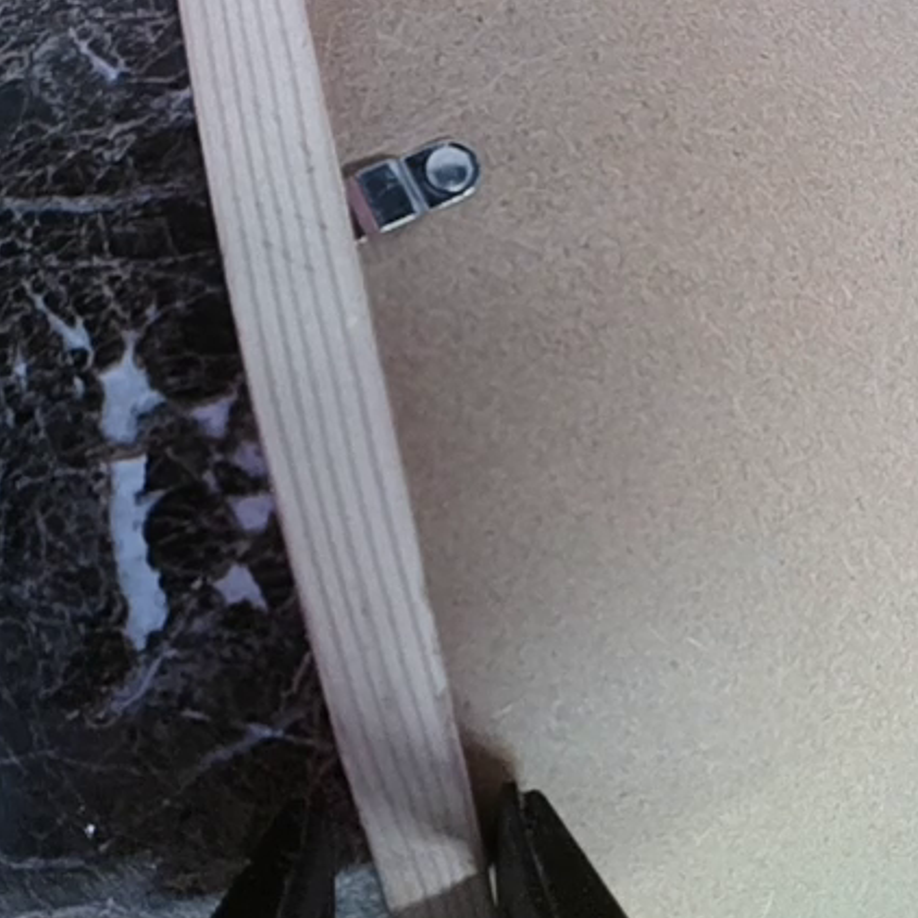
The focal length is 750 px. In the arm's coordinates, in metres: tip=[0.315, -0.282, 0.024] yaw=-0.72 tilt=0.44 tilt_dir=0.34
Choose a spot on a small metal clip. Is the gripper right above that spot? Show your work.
Small metal clip: pixel (394, 190)
Spot straight below the gripper: (413, 825)
Error right in the image: about 0.000 m
Error up in the image: about 0.085 m
Image right, in the arm's axes = (cos(yaw), sin(yaw)) = (cos(-0.72), sin(-0.72)) = (0.752, -0.659)
Image up, in the arm's axes = (-sin(yaw), cos(yaw)) = (0.659, 0.752)
Move = error right * image right + error up * image up = 0.000 * (0.752, -0.659) + 0.085 * (0.659, 0.752) = (0.056, 0.064) m
Goal = tip + move = (0.315, -0.282) + (0.056, 0.064) = (0.371, -0.218) m
Distance to move = sqrt(0.056^2 + 0.064^2) = 0.085 m
Lined up (within 0.02 m)? 0.085 >= 0.02, so no
